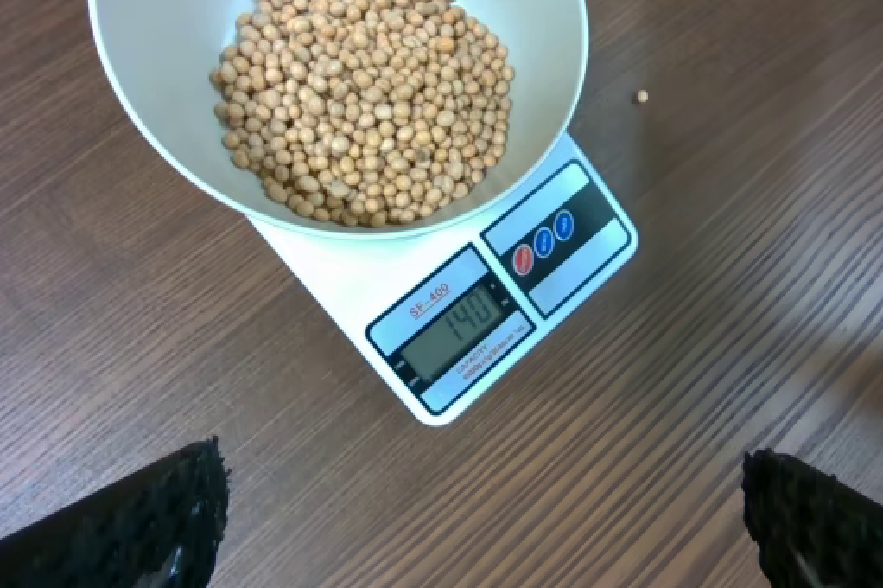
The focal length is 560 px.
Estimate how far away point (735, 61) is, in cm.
35.1
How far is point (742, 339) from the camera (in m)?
0.329
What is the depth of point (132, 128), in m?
0.267
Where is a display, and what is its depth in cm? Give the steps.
Location: (472, 317)
Endpoints: (413, 367), (491, 299)
Apparent span = √((491 - 413)² + (367 - 299)²) = 103 px
Actual span ≈ 5.0 cm
Depth = focal length × actual span / apparent span = 560 × 5.0 / 103 = 27.2 cm
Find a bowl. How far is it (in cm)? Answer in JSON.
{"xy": [165, 9], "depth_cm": 20.5}
